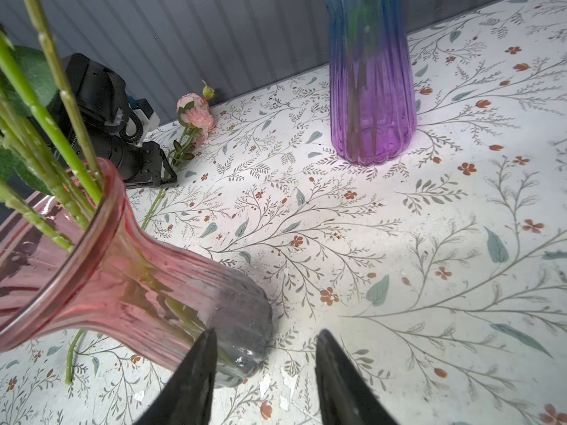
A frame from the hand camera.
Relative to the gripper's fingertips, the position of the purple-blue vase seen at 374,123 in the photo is higher.
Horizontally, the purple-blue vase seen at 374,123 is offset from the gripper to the right.
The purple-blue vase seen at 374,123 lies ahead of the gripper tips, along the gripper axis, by 0.223 meters.
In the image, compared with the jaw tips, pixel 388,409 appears lower.
